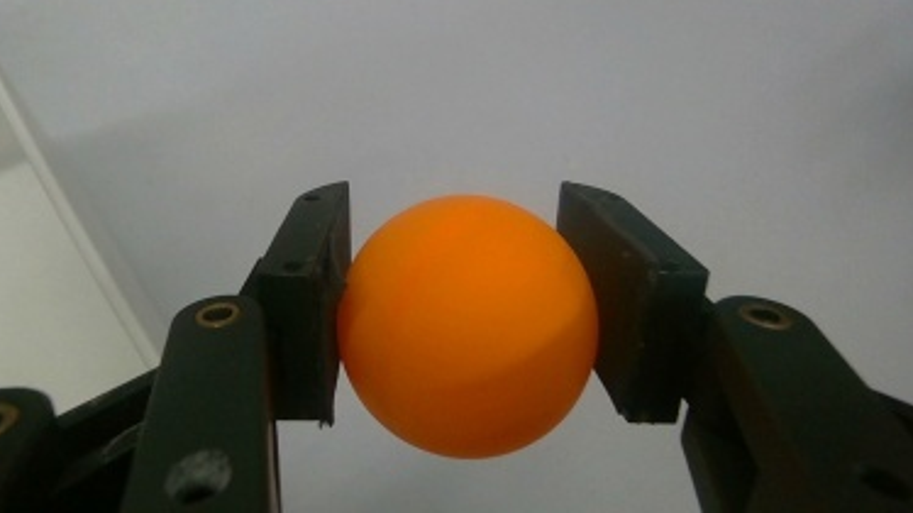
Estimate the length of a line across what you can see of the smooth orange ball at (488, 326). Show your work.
Real size: about 4.1 cm
Edges: (340, 326), (596, 326)
Size in the image = 596 - 340 = 256 px
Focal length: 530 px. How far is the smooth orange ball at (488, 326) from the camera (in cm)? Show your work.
Depth = focal length * real size / size in the image = 530 * 4.1 / 256 = 8.5 cm
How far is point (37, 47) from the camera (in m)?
0.259
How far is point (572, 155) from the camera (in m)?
0.265
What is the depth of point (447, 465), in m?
0.197
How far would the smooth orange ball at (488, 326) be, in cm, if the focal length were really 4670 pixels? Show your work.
Depth = focal length * real size / size in the image = 4670 * 4.1 / 256 = 74.8 cm
